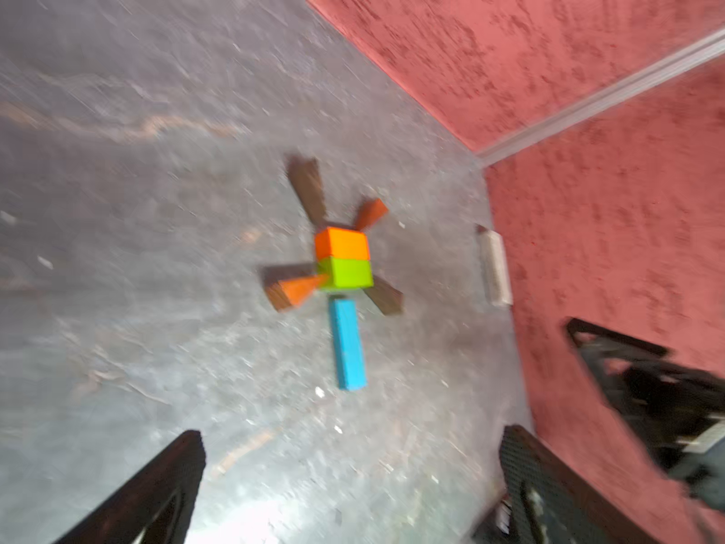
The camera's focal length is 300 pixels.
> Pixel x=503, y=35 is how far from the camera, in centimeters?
about 55 cm
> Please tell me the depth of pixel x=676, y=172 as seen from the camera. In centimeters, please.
about 67 cm
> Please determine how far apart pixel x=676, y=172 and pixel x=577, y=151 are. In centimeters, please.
about 19 cm
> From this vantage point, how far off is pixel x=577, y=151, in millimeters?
about 781 mm
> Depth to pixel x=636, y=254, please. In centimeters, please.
about 69 cm
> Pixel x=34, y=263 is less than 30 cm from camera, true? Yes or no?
yes
